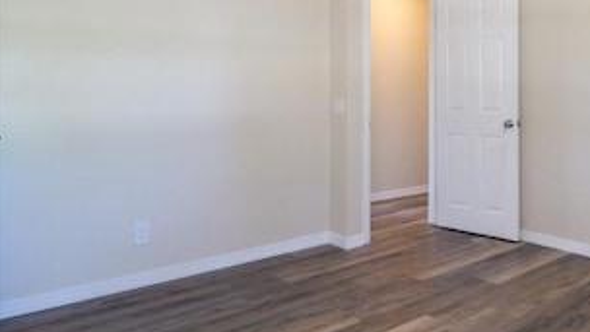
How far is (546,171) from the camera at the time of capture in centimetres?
387

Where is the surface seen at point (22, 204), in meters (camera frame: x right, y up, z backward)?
(-1.39, -0.18, -3.26)

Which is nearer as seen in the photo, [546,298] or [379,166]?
[546,298]

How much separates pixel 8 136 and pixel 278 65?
165 cm

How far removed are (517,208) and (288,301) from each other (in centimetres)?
193

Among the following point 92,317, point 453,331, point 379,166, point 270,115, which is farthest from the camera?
point 379,166

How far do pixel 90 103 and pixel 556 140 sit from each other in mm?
3099

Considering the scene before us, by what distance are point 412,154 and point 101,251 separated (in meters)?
3.67

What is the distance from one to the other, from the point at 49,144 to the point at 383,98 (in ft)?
11.6

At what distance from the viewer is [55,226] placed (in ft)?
11.0

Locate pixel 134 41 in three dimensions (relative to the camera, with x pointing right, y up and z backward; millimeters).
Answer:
(-929, 760, -3444)

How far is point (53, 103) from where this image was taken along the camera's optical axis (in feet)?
10.7

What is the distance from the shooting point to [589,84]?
351 cm

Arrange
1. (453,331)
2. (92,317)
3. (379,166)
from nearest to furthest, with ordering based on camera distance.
(453,331), (92,317), (379,166)

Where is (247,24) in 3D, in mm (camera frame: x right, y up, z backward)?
(-311, 987, -3806)

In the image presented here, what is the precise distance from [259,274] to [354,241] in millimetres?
810

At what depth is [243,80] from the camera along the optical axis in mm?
3837

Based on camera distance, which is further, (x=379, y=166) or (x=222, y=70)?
(x=379, y=166)

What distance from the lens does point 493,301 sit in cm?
300

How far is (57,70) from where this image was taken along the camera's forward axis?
3.26m

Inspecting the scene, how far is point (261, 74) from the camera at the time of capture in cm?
390

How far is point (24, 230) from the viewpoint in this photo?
3285 mm
